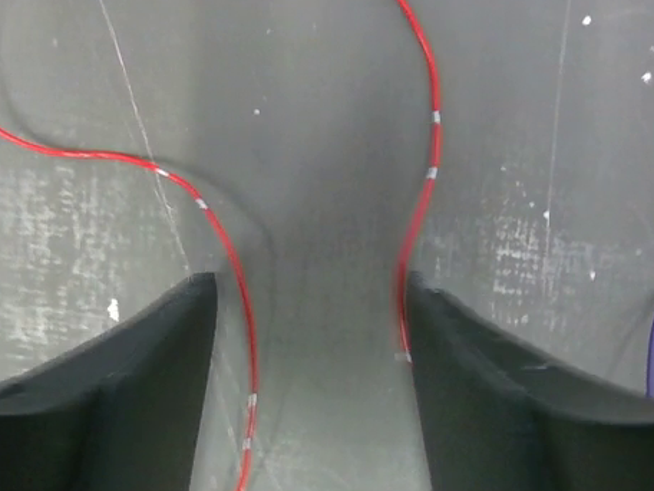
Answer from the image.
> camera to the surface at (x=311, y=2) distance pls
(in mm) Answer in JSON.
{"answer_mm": 141}
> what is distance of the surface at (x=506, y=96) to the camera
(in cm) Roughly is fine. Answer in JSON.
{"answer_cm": 14}
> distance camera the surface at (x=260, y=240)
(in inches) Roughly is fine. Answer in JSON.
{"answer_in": 6}
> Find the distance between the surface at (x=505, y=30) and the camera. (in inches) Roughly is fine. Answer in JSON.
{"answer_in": 6}
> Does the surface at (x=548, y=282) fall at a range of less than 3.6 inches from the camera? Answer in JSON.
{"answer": false}
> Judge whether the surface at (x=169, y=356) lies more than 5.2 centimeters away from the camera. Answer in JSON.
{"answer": true}
